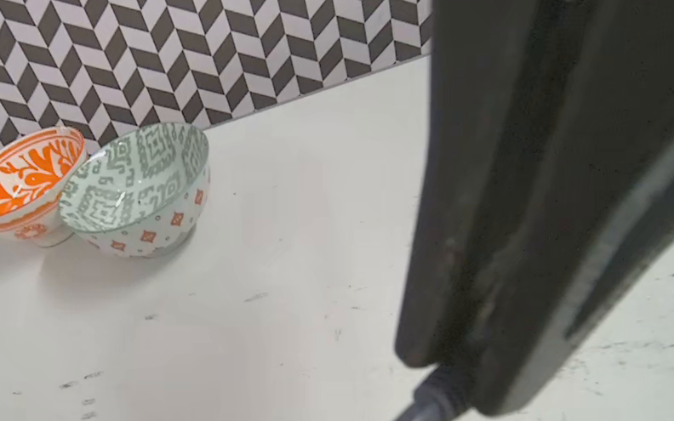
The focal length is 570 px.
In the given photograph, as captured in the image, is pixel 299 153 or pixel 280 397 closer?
pixel 280 397

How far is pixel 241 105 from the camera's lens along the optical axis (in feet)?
2.01

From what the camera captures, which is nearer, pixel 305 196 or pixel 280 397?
pixel 280 397

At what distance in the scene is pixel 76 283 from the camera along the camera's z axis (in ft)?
1.34

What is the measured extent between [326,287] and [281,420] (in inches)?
3.49

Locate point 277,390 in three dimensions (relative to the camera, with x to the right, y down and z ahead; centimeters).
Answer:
(-3.2, 9.3, 30.6)

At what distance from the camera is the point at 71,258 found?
430 mm

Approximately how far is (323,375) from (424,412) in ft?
0.72

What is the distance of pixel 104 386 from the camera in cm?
32.8

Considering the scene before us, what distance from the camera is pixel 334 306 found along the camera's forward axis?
13.46 inches

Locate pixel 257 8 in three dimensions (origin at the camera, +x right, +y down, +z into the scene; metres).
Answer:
(-0.078, -0.175, 0.566)

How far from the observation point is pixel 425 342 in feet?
0.33

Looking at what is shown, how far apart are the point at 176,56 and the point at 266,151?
170 mm

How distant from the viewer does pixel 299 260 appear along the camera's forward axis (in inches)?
14.83

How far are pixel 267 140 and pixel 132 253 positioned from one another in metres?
0.15

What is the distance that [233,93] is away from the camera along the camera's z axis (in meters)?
0.60

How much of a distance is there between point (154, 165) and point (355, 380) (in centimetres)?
24.1

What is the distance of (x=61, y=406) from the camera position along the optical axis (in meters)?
0.32

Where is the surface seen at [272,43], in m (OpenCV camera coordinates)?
(-0.066, -0.149, 0.588)

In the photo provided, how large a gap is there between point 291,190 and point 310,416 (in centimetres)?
18.2

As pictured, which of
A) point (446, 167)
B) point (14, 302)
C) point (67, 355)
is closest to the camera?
point (446, 167)

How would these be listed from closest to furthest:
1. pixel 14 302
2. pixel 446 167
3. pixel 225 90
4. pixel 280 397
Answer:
pixel 446 167
pixel 280 397
pixel 14 302
pixel 225 90
